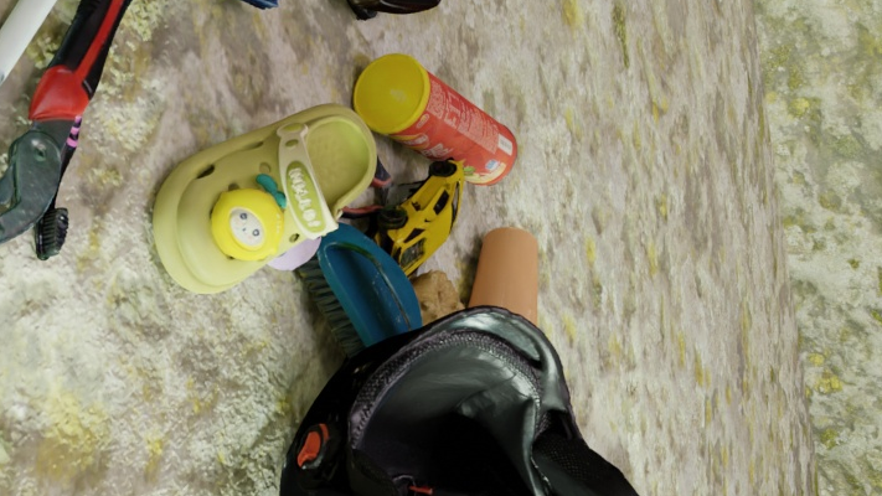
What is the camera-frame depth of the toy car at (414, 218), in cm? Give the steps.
Opposite edges: (463, 166), (383, 249)
Physical size across the view: about 10.2 cm
Size in the image = sqrt((463 - 383)^2 + (249 - 166)^2) = 115 px
Focal length: about 1140 px
Distance from the camera = focal length * physical size / size in the image = 1140 * 10.2 / 115 = 101.1 cm
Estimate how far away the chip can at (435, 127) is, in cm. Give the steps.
Opposite edges: (362, 70), (505, 176)
Physical size across the view: about 16.6 cm
Size in the image = sqrt((505 - 362)^2 + (176 - 70)^2) = 178 px
Distance from the camera = focal length * physical size / size in the image = 1140 * 16.6 / 178 = 106.3 cm
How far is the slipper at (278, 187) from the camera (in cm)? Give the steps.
Opposite edges: (155, 252), (371, 131)
Physical size across the view: about 16.9 cm
Size in the image = sqrt((371 - 155)^2 + (252 - 131)^2) = 248 px
Distance from the camera = focal length * physical size / size in the image = 1140 * 16.9 / 248 = 77.7 cm
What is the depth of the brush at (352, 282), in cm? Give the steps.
Opposite edges: (340, 224), (404, 333)
Physical size across the view: about 10.1 cm
Size in the image = sqrt((404 - 340)^2 + (333 - 224)^2) = 126 px
Distance from the camera = focal length * physical size / size in the image = 1140 * 10.1 / 126 = 91.4 cm
